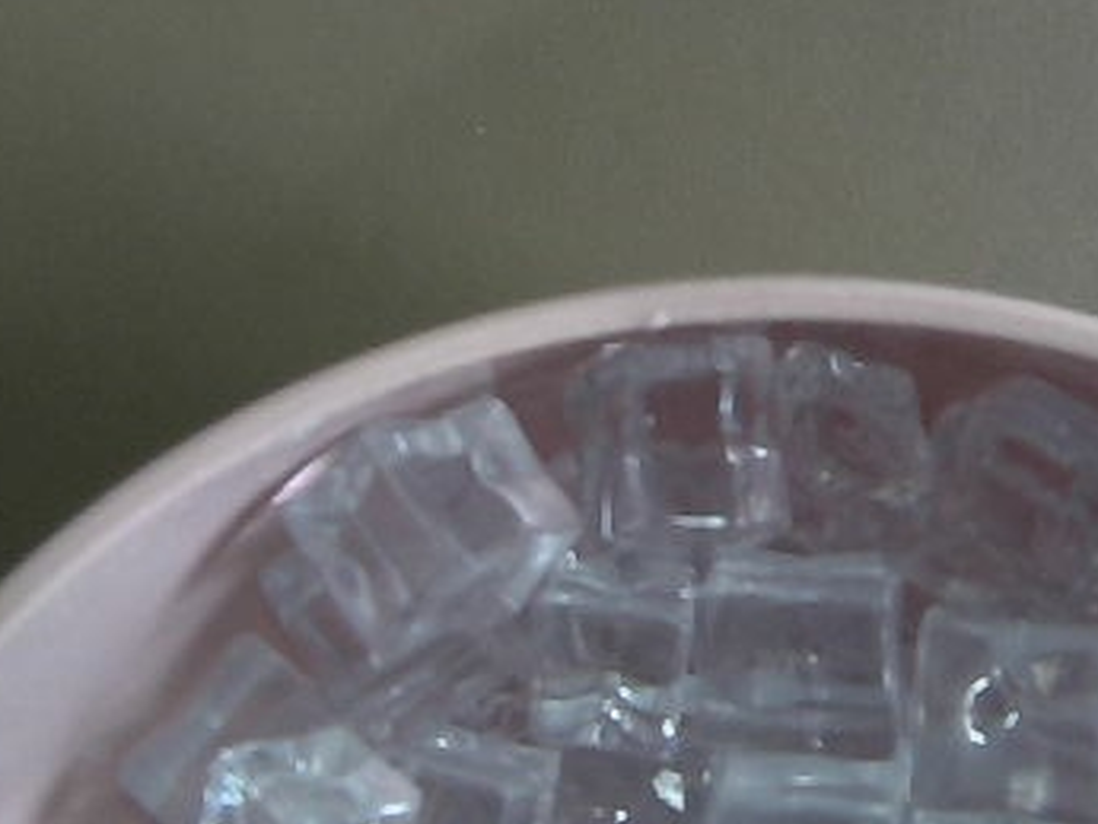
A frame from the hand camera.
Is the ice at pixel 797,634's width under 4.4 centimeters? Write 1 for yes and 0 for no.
1
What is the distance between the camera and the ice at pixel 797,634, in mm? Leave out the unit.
175
